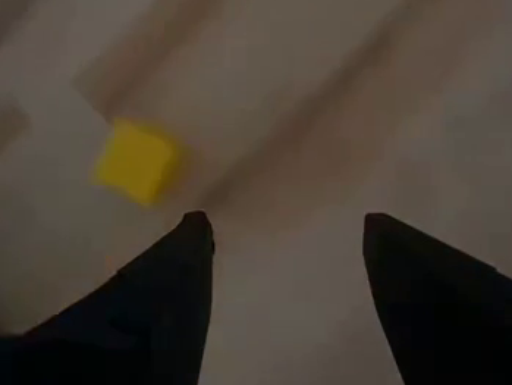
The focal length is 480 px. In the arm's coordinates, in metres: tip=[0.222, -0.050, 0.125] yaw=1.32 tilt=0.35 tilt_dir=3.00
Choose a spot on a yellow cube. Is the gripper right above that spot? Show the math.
Yellow cube: at (137, 162)
Where the gripper would land: (282, 185)
Gap right in the image ≈ -0.067 m
Gap up in the image ≈ 0.013 m
Image right, in the arm's axes = (cos(yaw), sin(yaw)) = (cos(1.32), sin(1.32)) = (0.248, 0.969)
Image up, in the arm's axes = (-sin(yaw), cos(yaw)) = (-0.969, 0.248)
Move = gap right · image right + gap up · image up = -0.067 · (0.248, 0.969) + 0.013 · (-0.969, 0.248) = (-0.029, -0.062) m
Goal = tip + move = (0.222, -0.050) + (-0.029, -0.062) = (0.193, -0.112) m
Distance to move = √((-0.029)² + (-0.062)²) = 0.068 m
Lined up (within 0.02 m)? 0.068 ≥ 0.02, so no
